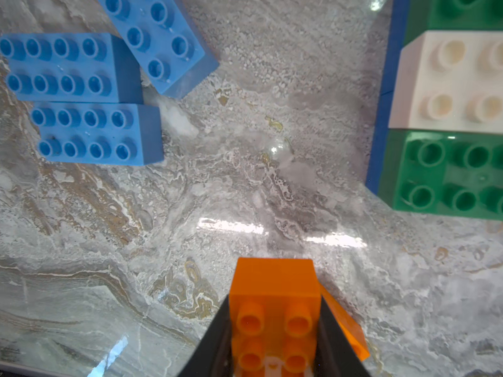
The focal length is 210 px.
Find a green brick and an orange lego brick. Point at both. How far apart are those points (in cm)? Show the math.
Green brick: pixel (482, 176), depth ≈ 8.3 cm
Orange lego brick: pixel (274, 292), depth ≈ 7.0 cm
Difference across the image ≈ 8.9 cm
Depth difference = 8.3 - 7.0 = 1.3 cm
Total distance = sqrt(difference across the image^2 + depth difference^2) = sqrt(8.9^2 + 1.3^2) = 9.0 cm
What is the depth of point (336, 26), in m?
0.11
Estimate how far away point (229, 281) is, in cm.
15.4
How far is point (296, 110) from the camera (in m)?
0.12
